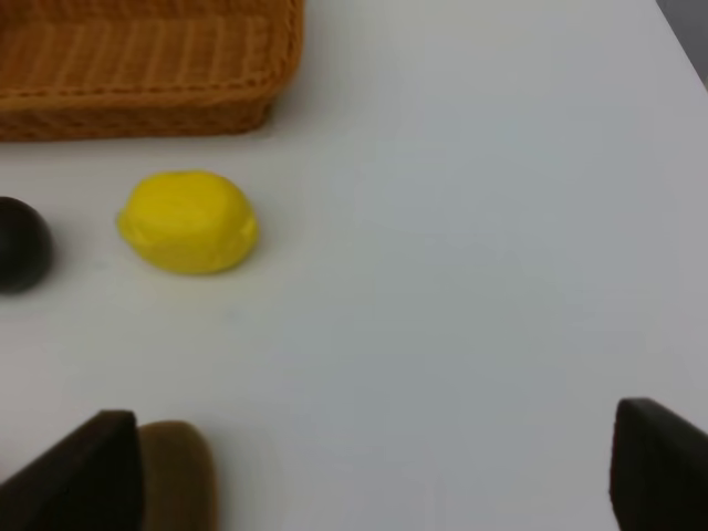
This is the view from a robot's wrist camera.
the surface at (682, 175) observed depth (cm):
46.7
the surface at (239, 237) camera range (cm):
41.1
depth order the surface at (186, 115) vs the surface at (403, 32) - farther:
surface at (403, 32)
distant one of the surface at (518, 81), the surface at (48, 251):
surface at (518, 81)
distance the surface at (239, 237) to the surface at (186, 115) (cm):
11.4
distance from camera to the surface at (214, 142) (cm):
49.8
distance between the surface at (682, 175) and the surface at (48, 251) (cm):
42.7
